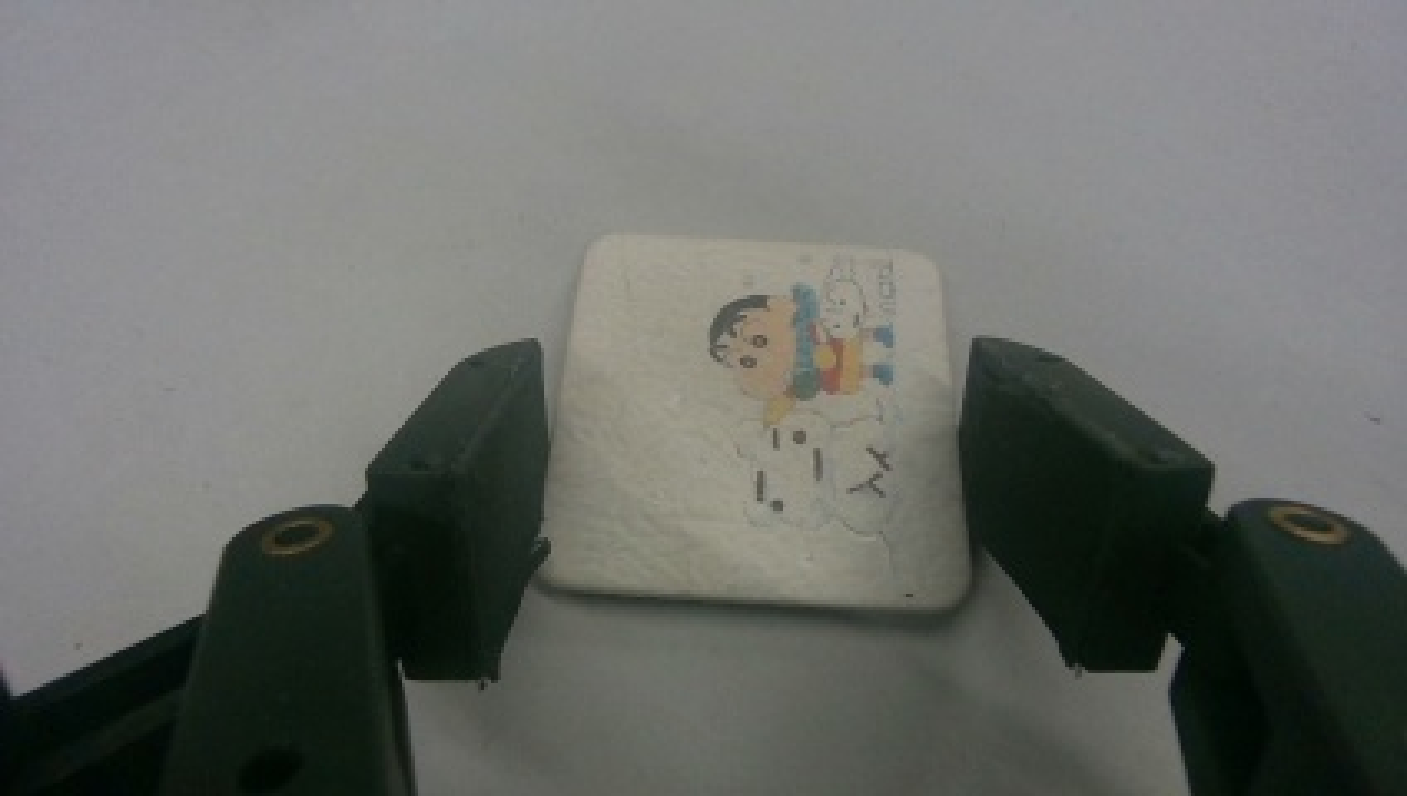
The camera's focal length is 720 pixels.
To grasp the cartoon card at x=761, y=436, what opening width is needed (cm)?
Around 5.1 centimetres, I'd say.
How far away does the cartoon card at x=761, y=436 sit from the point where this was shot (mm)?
I'd estimate 92 millimetres.
